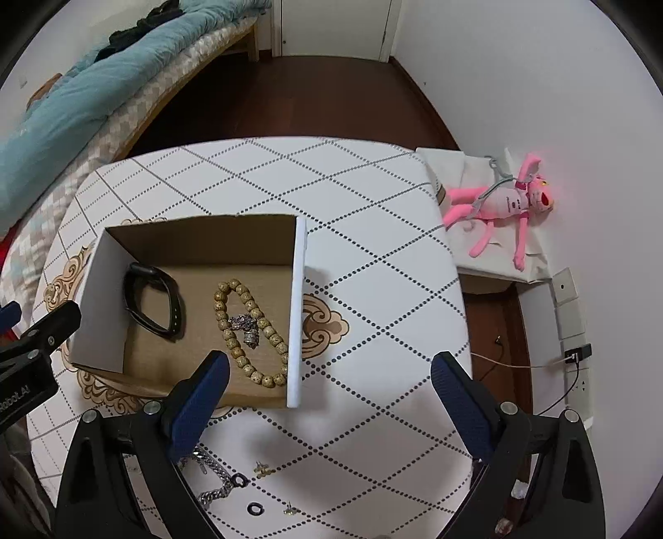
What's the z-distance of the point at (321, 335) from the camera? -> 207 mm
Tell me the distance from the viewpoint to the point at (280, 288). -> 217 mm
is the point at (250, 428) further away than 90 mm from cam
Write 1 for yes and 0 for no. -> 1
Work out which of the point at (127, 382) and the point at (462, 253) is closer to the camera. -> The point at (127, 382)
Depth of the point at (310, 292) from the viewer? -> 220 mm
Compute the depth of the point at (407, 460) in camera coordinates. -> 168 mm
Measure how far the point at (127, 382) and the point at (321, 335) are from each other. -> 190 mm
